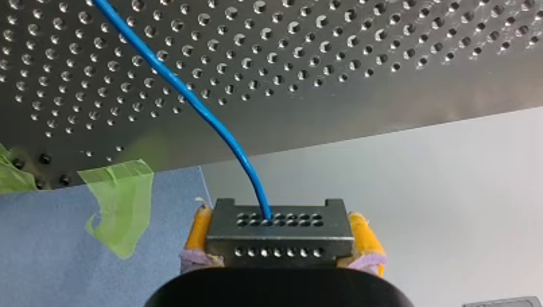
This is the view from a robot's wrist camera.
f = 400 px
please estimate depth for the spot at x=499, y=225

~71.8 cm

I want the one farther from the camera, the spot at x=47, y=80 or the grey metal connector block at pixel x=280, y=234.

the spot at x=47, y=80

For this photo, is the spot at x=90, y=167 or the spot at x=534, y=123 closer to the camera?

the spot at x=90, y=167

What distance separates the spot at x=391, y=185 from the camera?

~63.6 cm

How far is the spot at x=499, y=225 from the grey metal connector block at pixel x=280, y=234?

~73.5 cm

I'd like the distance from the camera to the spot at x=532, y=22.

~29.0 cm

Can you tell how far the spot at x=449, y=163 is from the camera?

~61.9 cm

